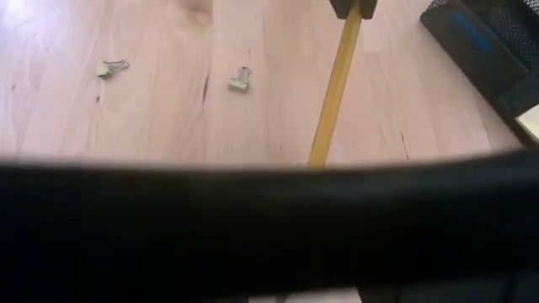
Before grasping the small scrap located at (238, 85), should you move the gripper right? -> No.
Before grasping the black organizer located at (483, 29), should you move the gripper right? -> Yes.
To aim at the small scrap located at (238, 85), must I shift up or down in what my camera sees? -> That's a move up.
